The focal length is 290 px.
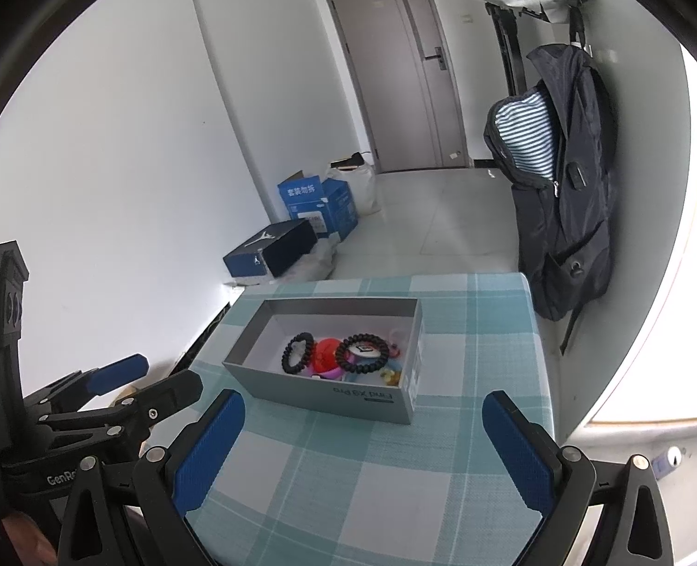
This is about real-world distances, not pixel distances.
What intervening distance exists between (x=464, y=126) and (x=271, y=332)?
90.51 inches

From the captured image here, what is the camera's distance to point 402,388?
0.19 metres

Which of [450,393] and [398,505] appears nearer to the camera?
[398,505]

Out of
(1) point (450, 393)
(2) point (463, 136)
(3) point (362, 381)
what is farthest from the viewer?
(2) point (463, 136)

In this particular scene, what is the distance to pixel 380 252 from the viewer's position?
131.5 cm

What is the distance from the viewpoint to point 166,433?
26.8 cm

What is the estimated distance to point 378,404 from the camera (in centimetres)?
20.2

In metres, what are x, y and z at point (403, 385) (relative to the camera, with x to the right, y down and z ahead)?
(0.039, 0.072, 0.190)

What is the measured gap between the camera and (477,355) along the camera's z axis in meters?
0.25

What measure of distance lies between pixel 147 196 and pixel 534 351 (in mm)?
1153

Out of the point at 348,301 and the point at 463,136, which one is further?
the point at 463,136

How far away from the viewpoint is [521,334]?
0.818 ft

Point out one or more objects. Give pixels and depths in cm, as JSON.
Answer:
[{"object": "table", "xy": [403, 488], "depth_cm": 17.3}, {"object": "dark backpack", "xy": [565, 196], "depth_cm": 30.7}, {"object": "grey open box", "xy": [329, 395], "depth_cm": 21.5}]

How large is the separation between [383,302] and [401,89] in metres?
2.36

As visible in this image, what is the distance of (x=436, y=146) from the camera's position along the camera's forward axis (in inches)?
83.89

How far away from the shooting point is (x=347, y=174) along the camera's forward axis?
1.50m

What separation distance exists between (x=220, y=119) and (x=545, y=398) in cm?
143.0

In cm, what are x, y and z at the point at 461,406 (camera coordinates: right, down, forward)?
(9.7, 10.5, 21.4)
